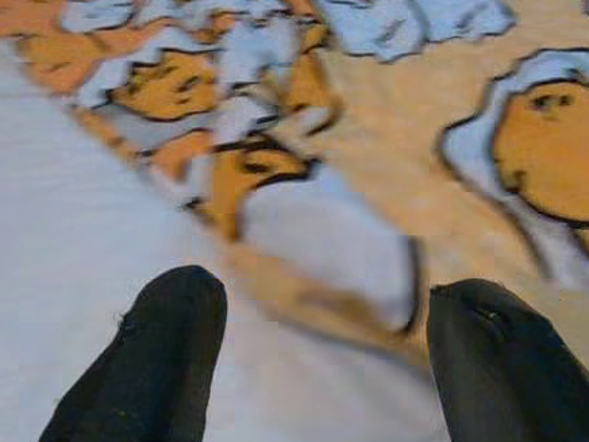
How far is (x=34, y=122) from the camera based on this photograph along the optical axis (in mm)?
559

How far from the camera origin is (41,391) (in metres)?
0.31

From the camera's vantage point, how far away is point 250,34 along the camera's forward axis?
0.54 m

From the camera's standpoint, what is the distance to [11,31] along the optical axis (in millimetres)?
760

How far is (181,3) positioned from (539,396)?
70.4cm

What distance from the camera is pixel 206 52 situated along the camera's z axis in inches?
21.80

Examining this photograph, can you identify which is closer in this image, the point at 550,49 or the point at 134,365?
the point at 134,365

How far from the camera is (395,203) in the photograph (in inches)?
12.93

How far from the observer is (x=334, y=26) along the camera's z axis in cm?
53.1

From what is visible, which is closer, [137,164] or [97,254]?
[97,254]

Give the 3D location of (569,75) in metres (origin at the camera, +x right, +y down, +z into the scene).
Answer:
(0.205, -0.108, 0.419)

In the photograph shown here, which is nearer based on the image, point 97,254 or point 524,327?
point 524,327

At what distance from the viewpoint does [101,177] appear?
461 millimetres

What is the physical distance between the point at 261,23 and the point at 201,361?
533 millimetres

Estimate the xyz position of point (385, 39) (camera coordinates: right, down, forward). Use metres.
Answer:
(0.083, -0.164, 0.511)

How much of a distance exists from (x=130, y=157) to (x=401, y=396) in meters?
0.30

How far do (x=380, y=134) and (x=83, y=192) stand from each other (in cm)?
24.5

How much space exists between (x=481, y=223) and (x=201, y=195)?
0.19 metres

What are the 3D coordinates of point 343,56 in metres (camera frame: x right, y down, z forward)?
(0.043, -0.143, 0.489)

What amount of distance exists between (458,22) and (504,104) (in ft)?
0.51

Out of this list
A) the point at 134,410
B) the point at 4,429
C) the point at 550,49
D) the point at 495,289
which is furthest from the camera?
the point at 550,49

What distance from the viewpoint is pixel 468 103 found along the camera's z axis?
411mm

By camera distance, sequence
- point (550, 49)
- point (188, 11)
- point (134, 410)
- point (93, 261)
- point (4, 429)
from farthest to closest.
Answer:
point (188, 11)
point (550, 49)
point (93, 261)
point (4, 429)
point (134, 410)
